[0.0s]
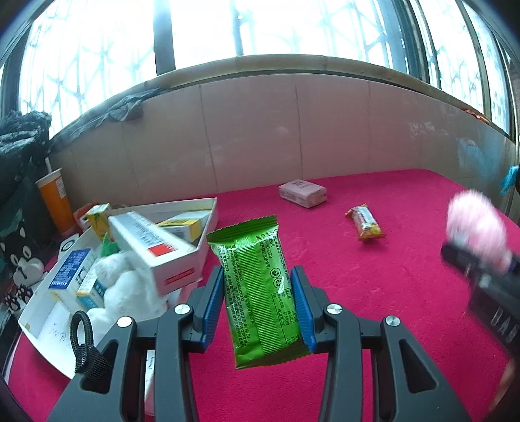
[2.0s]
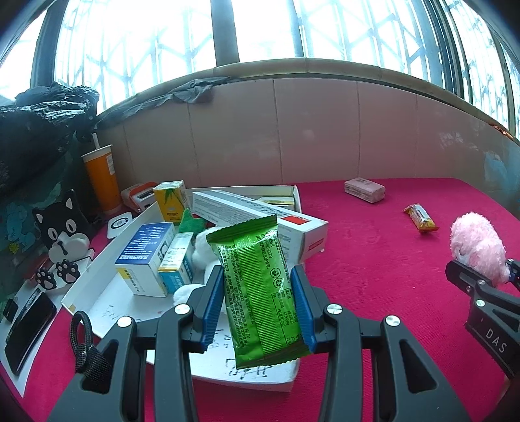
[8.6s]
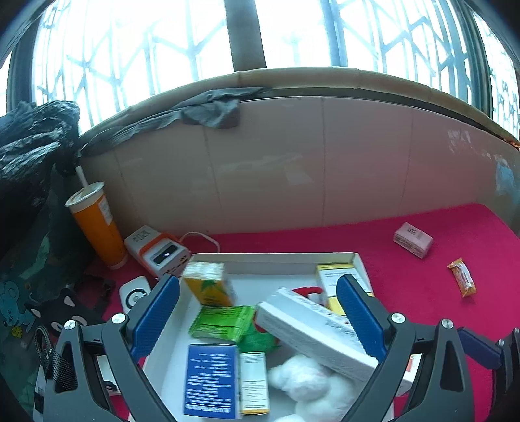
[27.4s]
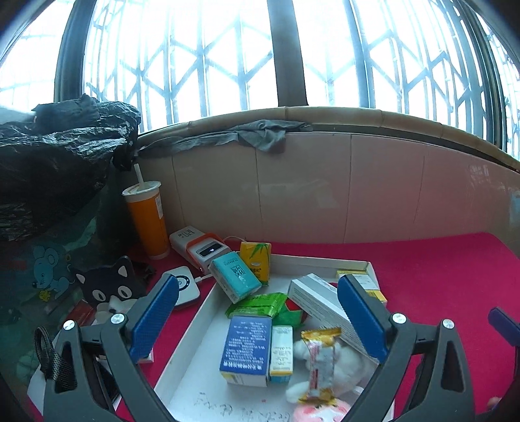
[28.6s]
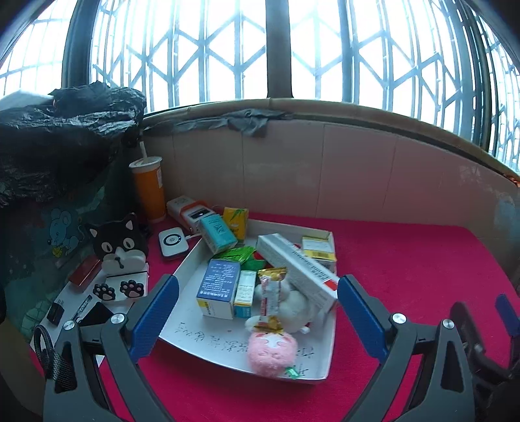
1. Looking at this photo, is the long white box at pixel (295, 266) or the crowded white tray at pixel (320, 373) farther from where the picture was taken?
the long white box
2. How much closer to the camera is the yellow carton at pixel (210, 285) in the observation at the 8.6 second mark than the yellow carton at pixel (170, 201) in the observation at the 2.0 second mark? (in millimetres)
79 millimetres
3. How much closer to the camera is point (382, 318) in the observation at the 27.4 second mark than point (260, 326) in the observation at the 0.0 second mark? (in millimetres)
30 millimetres
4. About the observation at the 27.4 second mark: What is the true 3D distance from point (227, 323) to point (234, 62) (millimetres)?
674 millimetres
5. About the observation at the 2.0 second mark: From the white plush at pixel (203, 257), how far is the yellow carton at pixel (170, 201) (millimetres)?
155 millimetres
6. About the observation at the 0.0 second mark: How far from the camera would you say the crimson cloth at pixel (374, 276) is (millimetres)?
181 millimetres
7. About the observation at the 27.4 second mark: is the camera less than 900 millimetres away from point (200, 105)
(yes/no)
yes
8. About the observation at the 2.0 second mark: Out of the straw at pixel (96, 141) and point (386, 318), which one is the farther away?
the straw at pixel (96, 141)
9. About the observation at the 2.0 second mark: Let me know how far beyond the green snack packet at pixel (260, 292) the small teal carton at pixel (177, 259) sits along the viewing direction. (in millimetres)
85 millimetres
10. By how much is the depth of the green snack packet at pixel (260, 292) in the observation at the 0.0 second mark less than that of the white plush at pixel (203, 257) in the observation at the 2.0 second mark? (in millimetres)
74 millimetres
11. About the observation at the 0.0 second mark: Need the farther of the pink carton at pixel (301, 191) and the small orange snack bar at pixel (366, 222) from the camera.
the pink carton
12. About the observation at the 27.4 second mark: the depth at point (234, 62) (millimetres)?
480 millimetres
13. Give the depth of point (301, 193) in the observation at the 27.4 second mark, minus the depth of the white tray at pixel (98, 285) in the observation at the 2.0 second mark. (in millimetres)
218 millimetres
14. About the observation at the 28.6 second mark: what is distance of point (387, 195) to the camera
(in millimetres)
453 millimetres
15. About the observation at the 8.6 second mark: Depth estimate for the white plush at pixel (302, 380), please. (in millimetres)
117 millimetres
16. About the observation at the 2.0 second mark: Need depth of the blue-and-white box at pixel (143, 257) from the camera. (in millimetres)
173 millimetres
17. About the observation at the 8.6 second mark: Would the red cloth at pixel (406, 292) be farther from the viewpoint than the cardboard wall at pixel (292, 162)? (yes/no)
no
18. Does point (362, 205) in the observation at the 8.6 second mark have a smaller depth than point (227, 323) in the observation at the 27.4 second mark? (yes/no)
no
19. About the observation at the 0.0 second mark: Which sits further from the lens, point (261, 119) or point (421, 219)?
point (261, 119)
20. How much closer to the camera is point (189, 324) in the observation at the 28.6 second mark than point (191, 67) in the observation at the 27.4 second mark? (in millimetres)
241 millimetres
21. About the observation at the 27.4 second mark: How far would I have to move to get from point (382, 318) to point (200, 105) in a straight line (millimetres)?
671 millimetres
